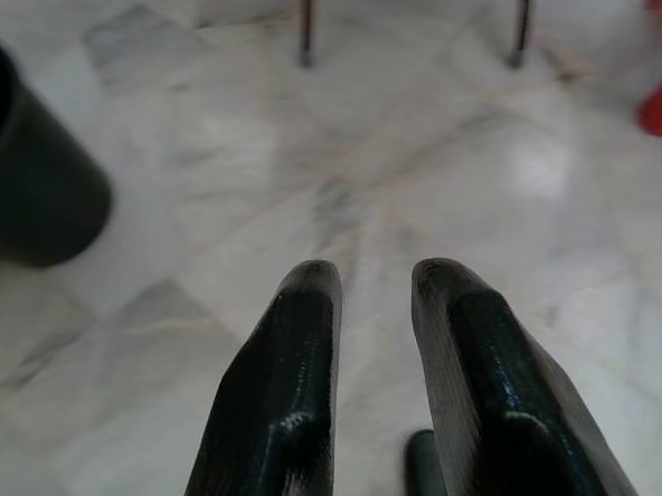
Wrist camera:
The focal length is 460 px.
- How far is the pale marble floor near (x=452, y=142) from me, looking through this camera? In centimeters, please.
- 82.1 centimeters
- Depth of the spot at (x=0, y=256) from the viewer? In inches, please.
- 30.1 inches
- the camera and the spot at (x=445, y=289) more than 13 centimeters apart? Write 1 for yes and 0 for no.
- 0
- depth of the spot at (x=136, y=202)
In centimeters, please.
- 84.0 centimeters
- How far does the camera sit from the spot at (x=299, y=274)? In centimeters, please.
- 8.3 centimeters
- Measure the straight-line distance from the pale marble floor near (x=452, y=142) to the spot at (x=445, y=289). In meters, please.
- 0.797 meters
